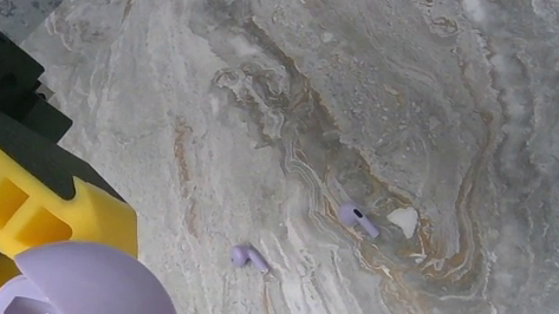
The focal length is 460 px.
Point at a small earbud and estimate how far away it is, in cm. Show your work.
Location: (241, 253)
Edge pixels: (230, 253), (264, 260)
Size in pixels = sqrt((264 - 230)**2 + (260 - 253)**2) = 35 px
Physical size ~ 2.6 cm
Depth = focal length * physical size / size in pixels = 460 * 2.6 / 35 = 34.2 cm
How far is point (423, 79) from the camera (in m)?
0.35
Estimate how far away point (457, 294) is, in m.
0.28
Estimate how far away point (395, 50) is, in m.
0.37
